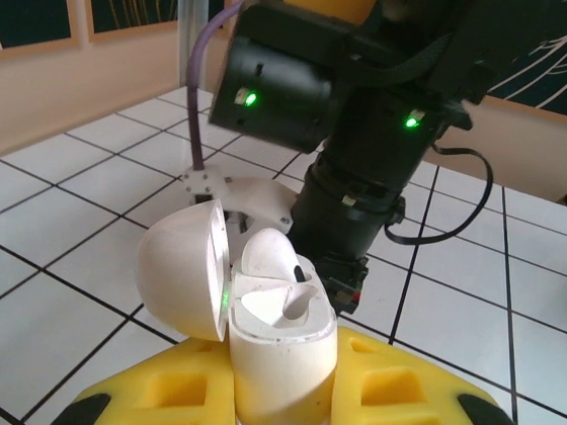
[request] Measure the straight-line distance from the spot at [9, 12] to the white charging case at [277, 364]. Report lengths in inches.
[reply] 23.4 in
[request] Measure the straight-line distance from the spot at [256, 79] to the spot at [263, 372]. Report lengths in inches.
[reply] 6.0 in
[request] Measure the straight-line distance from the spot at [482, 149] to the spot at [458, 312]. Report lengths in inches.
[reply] 15.3 in
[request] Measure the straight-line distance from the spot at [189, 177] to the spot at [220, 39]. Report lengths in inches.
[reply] 24.6 in
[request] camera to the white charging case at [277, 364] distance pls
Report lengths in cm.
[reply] 6.6 cm
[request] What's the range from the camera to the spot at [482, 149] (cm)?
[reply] 67.9 cm
